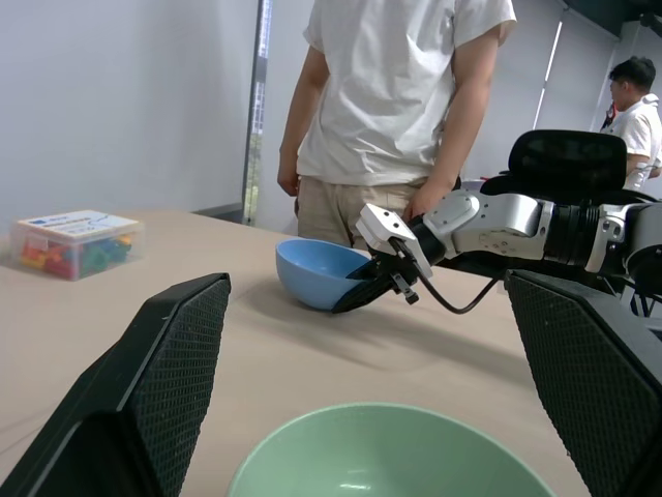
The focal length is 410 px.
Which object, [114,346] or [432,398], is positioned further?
[432,398]

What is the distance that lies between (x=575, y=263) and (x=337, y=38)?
0.809 meters

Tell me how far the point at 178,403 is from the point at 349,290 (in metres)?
0.398

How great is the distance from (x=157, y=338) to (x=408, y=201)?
94.6 centimetres

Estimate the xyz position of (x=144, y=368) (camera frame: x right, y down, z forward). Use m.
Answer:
(-0.028, 0.018, 0.062)

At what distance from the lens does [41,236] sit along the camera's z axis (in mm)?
513

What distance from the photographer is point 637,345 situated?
0.064 m

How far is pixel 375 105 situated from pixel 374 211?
0.602 metres

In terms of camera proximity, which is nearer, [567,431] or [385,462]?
[567,431]

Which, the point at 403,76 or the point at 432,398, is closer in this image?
the point at 432,398

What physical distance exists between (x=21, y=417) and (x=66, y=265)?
270mm

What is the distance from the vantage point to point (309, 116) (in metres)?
1.092

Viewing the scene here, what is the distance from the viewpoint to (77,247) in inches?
19.74

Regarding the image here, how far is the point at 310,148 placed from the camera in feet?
3.349

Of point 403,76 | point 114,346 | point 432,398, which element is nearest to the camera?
point 114,346

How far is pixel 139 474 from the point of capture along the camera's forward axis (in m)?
0.061

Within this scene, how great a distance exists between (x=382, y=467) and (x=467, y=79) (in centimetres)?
92.0

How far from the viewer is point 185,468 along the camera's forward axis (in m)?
0.074

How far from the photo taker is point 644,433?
6.0cm

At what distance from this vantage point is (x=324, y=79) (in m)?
1.060

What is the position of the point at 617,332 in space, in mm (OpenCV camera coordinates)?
(47, 13, 66)

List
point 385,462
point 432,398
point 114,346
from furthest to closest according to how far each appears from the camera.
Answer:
point 432,398 → point 385,462 → point 114,346

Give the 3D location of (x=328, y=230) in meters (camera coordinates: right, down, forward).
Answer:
(-0.006, -0.053, 1.053)
